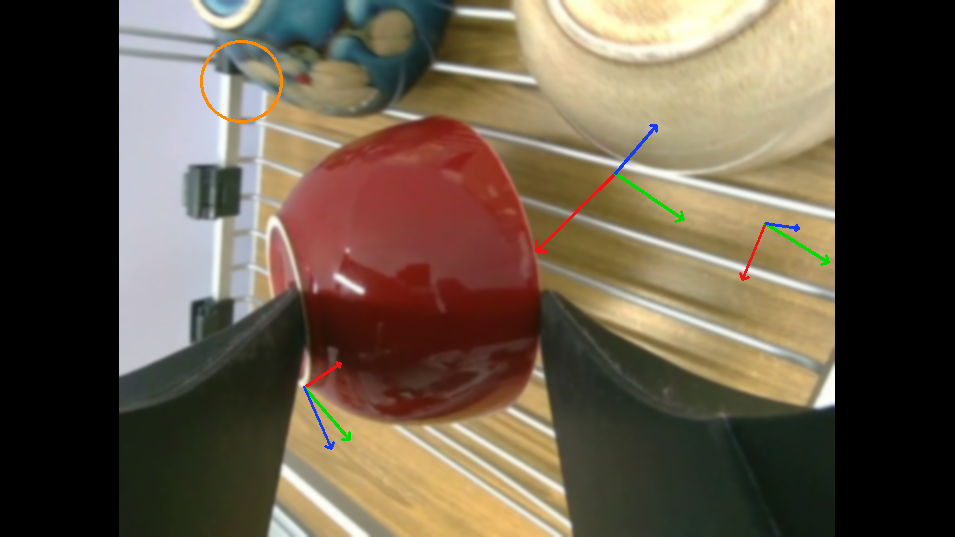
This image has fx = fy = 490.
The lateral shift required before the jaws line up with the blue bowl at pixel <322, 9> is 3.9 cm left.
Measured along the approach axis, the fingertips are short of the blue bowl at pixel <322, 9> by 10.1 cm.
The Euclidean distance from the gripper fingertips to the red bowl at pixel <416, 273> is 2.0 cm.
